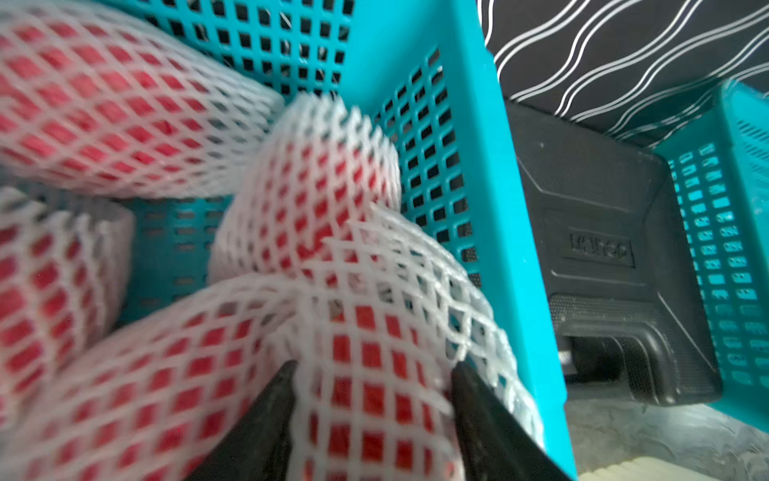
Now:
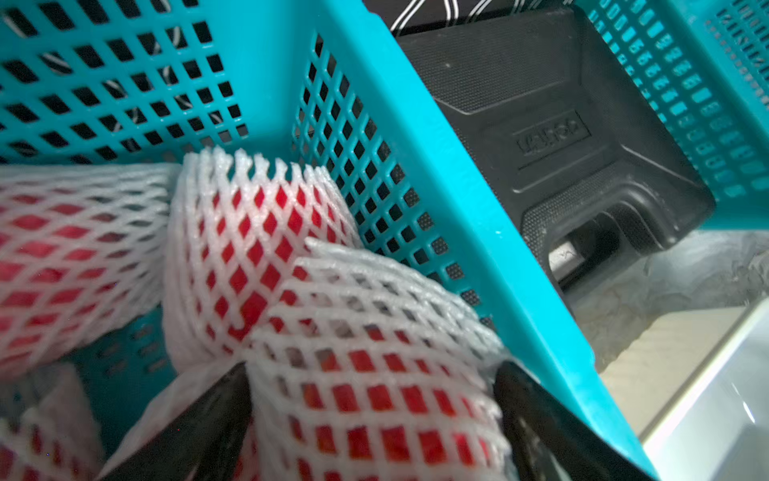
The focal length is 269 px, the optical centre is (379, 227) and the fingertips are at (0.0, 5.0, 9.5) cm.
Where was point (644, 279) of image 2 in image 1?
[640, 416]
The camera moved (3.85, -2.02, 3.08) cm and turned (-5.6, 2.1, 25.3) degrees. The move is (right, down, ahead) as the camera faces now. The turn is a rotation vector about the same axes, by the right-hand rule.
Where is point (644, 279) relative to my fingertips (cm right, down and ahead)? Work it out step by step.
In image 1: (640, 416)
Lens distortion: small, but non-square pixels can throw off triangulation
Depth ≈ 23.4 cm
Right of the camera ≈ 23.2 cm
Down from the camera ≈ 4.2 cm
From the fingertips = (right, down, depth) − fingertips = (23.2, 4.2, 23.4) − (0.0, 5.0, 9.5) = (23.2, -0.8, 13.9) cm
Between the fingers? no
